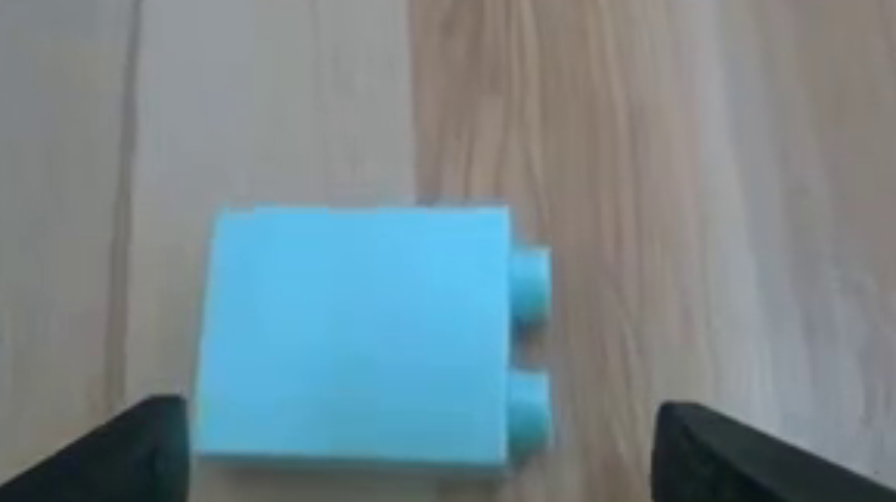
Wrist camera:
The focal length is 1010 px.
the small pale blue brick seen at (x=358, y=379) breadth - 4.1 cm
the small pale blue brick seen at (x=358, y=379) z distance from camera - 12.4 cm
